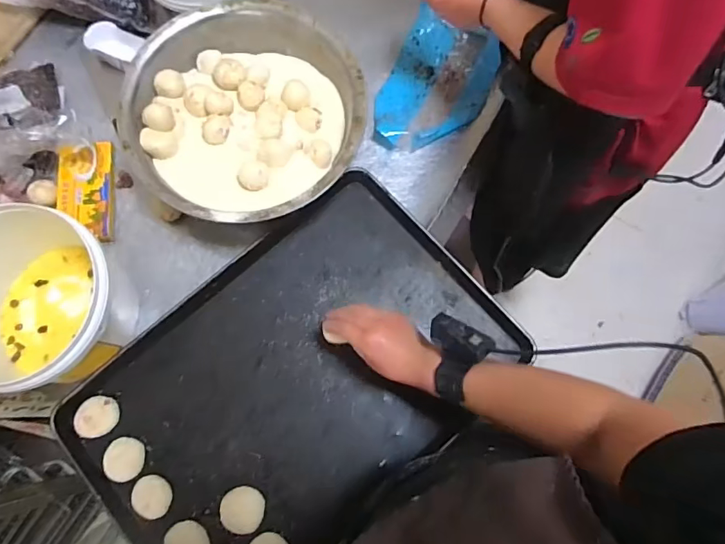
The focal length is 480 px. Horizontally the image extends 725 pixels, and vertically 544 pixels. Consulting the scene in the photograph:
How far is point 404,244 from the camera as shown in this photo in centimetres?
75.0

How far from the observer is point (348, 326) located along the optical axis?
0.61 m

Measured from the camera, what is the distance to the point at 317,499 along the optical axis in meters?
0.64

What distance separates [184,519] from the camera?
63.5 centimetres

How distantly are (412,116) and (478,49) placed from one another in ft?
0.55

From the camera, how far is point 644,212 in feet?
5.62

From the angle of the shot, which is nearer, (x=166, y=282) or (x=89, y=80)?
(x=166, y=282)

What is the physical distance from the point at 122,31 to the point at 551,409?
2.905 feet

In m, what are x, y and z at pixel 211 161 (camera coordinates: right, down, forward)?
(-0.232, -0.168, 0.732)

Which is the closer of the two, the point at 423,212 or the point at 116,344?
the point at 116,344

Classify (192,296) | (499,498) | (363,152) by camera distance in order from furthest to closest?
(363,152) > (192,296) > (499,498)

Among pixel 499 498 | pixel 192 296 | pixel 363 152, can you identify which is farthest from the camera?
pixel 363 152

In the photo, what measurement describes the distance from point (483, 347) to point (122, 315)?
1.708 ft

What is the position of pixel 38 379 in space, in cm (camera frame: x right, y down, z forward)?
(-38.6, 12.8, 54.9)

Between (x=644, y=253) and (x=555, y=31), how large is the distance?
1.41 m

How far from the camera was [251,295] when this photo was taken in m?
0.71

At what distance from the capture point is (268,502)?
644 mm

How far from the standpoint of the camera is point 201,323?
696 mm

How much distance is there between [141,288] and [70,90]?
1.248 ft

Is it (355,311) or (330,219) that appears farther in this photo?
(330,219)

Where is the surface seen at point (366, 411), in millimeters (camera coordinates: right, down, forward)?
(5, 196, 670)

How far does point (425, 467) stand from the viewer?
61.9 centimetres

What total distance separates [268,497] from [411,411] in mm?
230
